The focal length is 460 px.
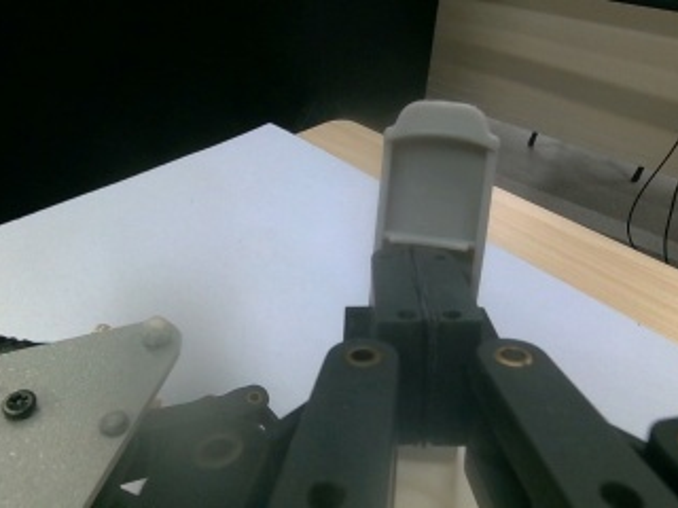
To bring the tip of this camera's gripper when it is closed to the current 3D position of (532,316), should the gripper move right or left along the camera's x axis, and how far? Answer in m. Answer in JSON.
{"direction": "right", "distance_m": 0.107}

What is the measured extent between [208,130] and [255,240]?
0.53m

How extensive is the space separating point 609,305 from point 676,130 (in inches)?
42.63

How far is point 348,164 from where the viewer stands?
0.47 meters

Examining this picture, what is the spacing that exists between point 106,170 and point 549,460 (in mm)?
779

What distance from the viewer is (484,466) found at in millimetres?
69

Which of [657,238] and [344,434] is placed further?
[657,238]

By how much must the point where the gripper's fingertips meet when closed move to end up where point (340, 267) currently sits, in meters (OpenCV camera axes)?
(-0.015, 0.003, 0.215)

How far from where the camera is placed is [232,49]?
2.568 feet

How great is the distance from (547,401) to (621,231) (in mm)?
1594

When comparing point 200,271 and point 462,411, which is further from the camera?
point 200,271

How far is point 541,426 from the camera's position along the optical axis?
53 mm

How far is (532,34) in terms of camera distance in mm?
1216

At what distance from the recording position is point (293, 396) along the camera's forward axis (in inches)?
9.84

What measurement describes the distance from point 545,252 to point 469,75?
119.2 cm

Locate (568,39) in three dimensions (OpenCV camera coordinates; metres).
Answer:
(0.602, -0.564, 1.163)

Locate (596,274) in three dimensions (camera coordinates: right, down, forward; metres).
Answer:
(0.199, 0.016, 0.343)

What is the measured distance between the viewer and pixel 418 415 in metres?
0.08

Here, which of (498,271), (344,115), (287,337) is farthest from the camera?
(344,115)

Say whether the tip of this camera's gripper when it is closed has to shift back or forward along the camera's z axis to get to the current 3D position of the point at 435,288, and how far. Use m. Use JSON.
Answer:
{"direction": "back", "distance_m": 0.019}

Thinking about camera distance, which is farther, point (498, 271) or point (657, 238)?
point (657, 238)

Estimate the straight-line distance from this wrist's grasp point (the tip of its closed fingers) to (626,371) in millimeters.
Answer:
211

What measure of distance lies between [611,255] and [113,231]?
0.40m

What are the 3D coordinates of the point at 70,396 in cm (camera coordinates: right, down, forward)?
(-4.4, 2.4, 7.9)

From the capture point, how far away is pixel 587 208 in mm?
1499

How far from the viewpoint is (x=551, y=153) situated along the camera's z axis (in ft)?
5.83

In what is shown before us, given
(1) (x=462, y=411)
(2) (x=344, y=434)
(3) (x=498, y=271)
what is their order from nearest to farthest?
(2) (x=344, y=434) < (1) (x=462, y=411) < (3) (x=498, y=271)
